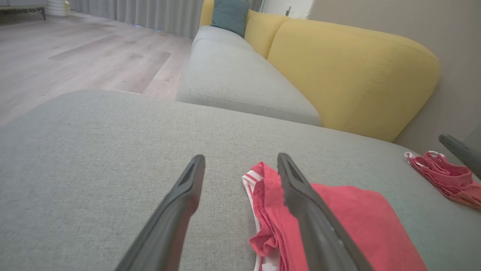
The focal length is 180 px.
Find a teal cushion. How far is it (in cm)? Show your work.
Location: (231, 9)
Endpoints: (213, 13), (246, 19)
Apparent size = √((246 − 213)² + (19 − 13)²) = 34 px
True size ≈ 43.8 cm
Depth = focal length × true size ÷ apparent size = 180 × 43.8 ÷ 34 = 231.9 cm
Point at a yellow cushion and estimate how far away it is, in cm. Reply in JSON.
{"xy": [264, 23], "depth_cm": 174.5}
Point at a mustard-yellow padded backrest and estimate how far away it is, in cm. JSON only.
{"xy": [363, 72], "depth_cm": 63.6}
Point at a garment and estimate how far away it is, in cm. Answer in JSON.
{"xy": [363, 211], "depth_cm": 21.5}
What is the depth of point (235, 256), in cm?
18.5
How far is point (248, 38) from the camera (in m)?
2.26
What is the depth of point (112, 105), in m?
0.35
